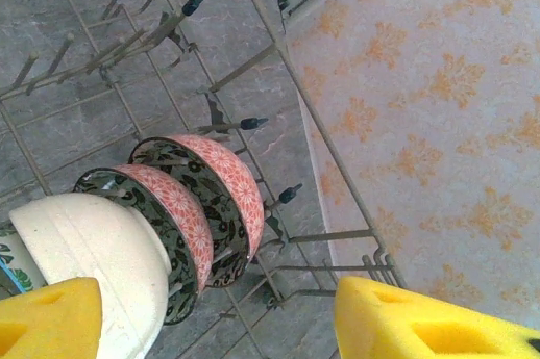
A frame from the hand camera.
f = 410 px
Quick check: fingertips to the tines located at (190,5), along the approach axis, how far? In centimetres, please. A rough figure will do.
25 cm

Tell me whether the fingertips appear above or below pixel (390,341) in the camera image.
above

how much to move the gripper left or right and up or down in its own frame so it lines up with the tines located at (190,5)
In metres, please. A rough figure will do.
left by 0.02 m; up by 0.03 m

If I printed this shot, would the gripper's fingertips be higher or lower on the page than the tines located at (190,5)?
lower

